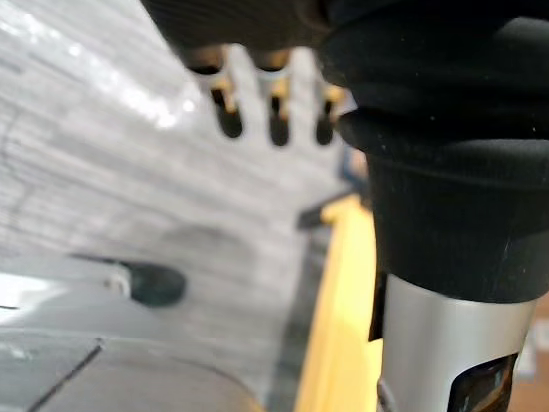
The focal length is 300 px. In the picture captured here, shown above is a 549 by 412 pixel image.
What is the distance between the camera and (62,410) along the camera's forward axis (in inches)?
3.17

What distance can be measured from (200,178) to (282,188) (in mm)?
184

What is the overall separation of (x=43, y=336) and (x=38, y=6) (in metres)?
0.63

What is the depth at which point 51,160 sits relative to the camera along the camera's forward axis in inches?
19.16

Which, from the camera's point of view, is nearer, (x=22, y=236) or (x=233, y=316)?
(x=22, y=236)

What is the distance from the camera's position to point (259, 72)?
12.8 centimetres

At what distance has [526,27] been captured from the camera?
0.131 feet

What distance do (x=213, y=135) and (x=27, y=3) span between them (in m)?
0.36

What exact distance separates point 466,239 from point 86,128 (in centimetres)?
59.5

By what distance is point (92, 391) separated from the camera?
91 millimetres

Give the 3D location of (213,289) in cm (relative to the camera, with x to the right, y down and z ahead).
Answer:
(-11.0, 15.2, 55.8)

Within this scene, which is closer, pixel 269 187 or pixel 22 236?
pixel 22 236

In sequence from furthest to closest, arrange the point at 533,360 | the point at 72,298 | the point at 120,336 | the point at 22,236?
the point at 22,236, the point at 533,360, the point at 72,298, the point at 120,336

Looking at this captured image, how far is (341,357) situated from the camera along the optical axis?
0.42 m

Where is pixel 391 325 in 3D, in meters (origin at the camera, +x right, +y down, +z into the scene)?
(0.027, 0.027, 0.068)

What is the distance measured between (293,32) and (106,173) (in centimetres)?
51.7

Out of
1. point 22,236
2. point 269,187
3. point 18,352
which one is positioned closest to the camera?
point 18,352

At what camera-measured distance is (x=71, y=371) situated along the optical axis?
0.10m

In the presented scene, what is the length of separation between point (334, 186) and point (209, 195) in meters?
0.32

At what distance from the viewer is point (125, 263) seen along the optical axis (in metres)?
0.50

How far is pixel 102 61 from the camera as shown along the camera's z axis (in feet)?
1.80

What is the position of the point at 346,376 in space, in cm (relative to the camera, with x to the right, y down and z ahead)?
(10.1, 23.7, 41.7)
